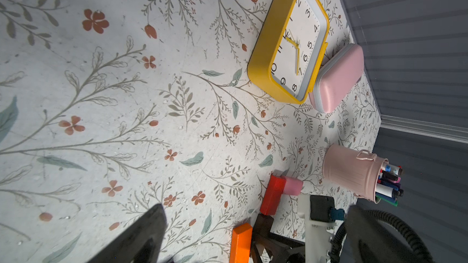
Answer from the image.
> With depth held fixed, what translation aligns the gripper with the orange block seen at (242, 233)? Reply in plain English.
The in-plane displacement between the gripper axis and the orange block seen at (242, 233) amounts to 0.022 m left and 0.181 m down.
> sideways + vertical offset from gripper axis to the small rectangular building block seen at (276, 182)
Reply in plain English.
To center the small rectangular building block seen at (276, 182) on the tool axis, the gripper moves 0.033 m right and 0.152 m down.
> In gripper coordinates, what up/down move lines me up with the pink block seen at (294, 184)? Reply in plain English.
For the arm to point straight at the pink block seen at (294, 184), its up/down shift in the gripper's own frame is 0.183 m down.
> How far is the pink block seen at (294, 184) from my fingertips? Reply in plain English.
The pink block seen at (294, 184) is located 0.270 m from the end effector's fingertips.
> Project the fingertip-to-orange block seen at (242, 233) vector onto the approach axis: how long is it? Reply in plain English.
Only counting the approach direction, the orange block seen at (242, 233) is forward of the fingertip plane by 0.100 m.
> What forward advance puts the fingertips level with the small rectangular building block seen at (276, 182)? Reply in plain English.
The remaining forward travel before the fingers are even with the small rectangular building block seen at (276, 182) is 0.161 m.
